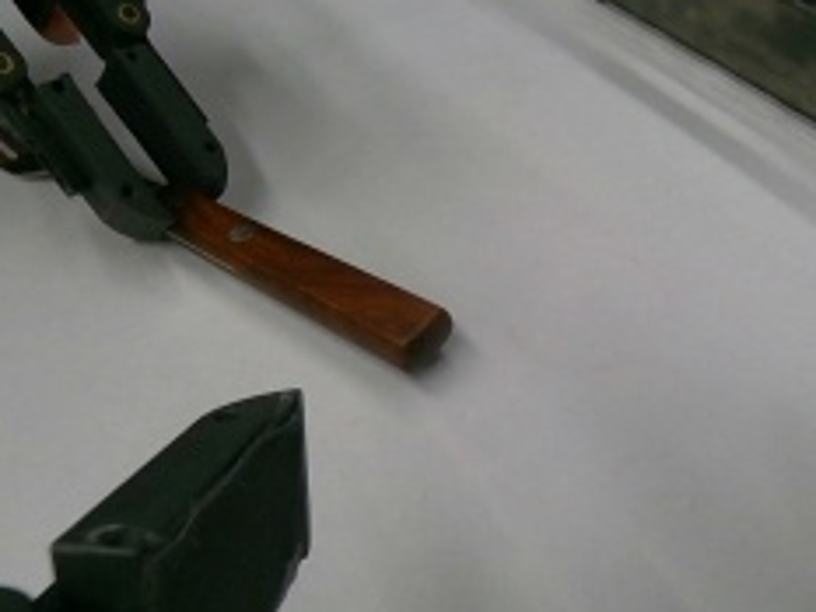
the handle at x=386, y=319 aperture needed - 1.4 centimetres
the handle at x=386, y=319 depth estimate - 16.7 centimetres
